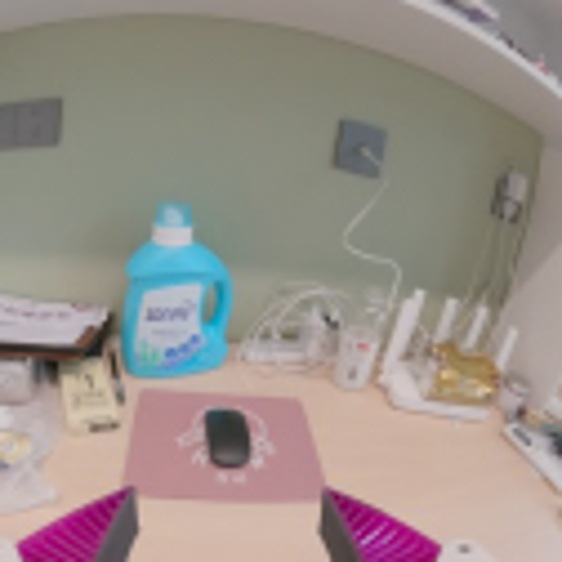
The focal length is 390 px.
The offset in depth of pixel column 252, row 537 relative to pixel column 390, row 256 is -389 mm.
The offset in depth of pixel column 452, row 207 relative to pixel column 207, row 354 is 100 mm.
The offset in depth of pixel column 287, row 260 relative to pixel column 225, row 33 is 169 mm.
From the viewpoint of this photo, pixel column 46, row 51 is 489 mm away.
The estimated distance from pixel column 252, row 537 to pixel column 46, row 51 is 795 mm.
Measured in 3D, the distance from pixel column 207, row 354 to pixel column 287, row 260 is 225 mm.
